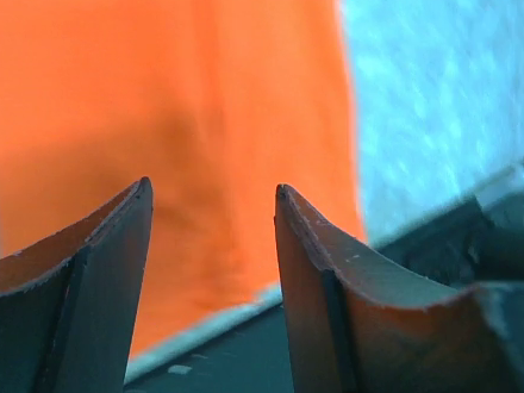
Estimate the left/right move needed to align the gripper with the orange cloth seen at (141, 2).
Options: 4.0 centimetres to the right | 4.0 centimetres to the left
4.0 centimetres to the left
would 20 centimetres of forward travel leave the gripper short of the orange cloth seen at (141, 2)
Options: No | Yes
No
